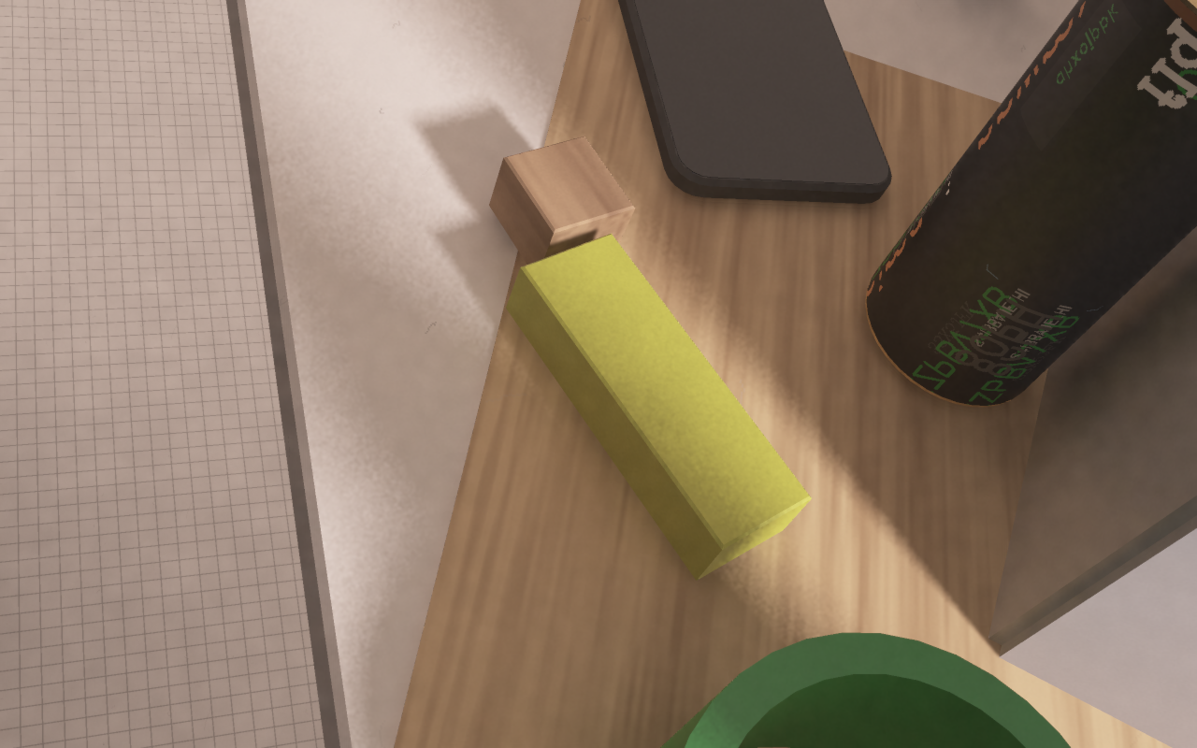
Is the surface at [641, 48] or is the surface at [1004, 529] the farther one from the camera? Format: JSON Answer: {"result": "surface at [641, 48]"}
Is the surface at [666, 136] or is the block located at [655, 404] the farther one from the camera? Format: JSON Answer: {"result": "surface at [666, 136]"}
Is the surface at [177, 568] or is the surface at [852, 717] the farther one from the camera? Format: JSON Answer: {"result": "surface at [177, 568]"}
Q: distance between the surface at [666, 136] and the block located at [655, 404]? Use centimetres. Format: JSON Answer: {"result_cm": 10.1}
